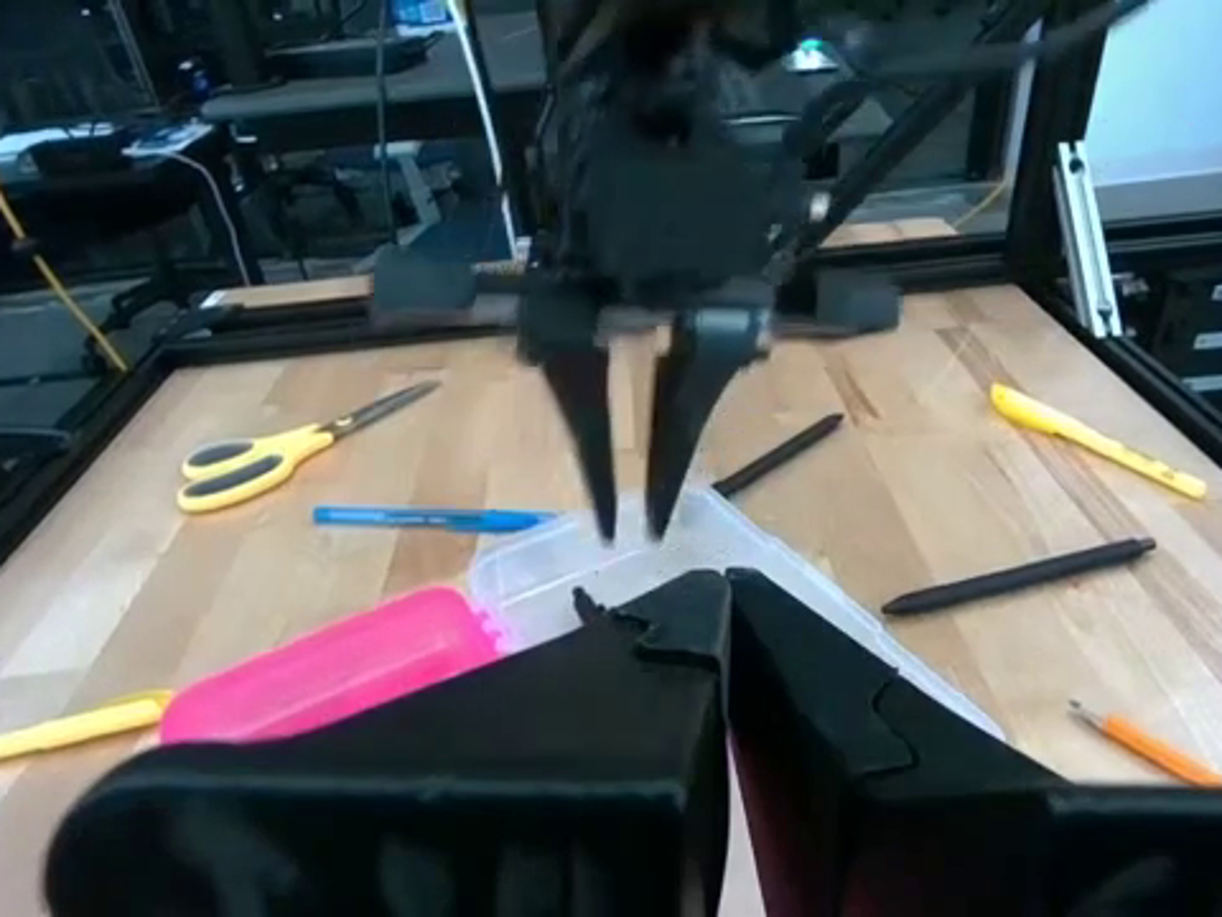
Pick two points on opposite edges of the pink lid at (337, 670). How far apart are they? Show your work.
Real size ≈ 13.9 cm
Edge pixels: (162, 737), (486, 614)
Size in pixels = √((486 - 162)² + (737 - 614)²) = 347 px
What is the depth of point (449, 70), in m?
0.97
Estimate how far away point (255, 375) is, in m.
0.67
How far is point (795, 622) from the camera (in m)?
0.09
